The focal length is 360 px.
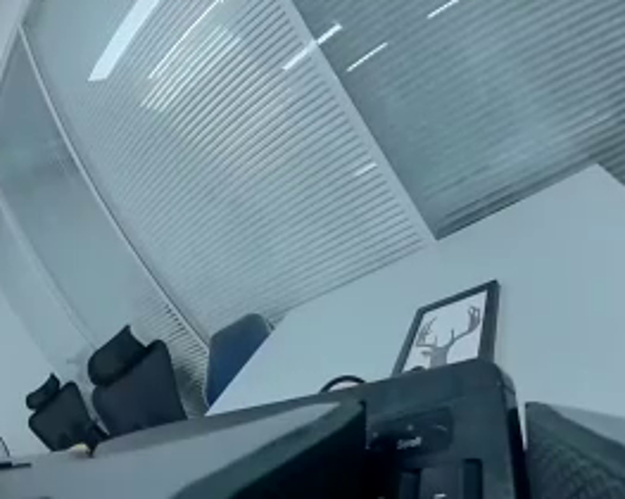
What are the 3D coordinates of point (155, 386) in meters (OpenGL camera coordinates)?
(-0.702, -0.583, -1.572)

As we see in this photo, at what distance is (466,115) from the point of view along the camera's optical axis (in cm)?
71.0

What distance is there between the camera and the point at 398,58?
732mm

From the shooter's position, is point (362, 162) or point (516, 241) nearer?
point (516, 241)

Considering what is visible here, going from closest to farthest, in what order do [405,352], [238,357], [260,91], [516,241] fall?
[405,352]
[516,241]
[260,91]
[238,357]

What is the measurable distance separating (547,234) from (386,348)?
1.104 feet

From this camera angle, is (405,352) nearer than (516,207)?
Yes

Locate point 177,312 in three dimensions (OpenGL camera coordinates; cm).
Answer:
(-55.4, -25.2, -150.7)

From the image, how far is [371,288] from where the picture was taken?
0.87 metres

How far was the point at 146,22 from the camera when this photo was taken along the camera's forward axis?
40.07 inches

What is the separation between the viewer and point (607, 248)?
362mm

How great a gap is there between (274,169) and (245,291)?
46.5cm

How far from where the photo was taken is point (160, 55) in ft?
3.40

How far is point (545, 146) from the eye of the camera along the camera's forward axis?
64.8 centimetres

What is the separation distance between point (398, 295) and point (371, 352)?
17.7 centimetres

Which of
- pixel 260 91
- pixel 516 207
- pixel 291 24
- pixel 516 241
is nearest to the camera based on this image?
pixel 516 241

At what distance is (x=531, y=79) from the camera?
606 millimetres

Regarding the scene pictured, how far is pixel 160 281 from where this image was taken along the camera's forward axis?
4.922ft

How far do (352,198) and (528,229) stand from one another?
18.74 inches

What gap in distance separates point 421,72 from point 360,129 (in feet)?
0.65

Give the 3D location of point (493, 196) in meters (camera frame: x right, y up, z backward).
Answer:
(0.419, 0.127, -0.758)

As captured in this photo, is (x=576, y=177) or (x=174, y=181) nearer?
(x=576, y=177)

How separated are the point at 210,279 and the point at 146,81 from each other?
68.7 cm
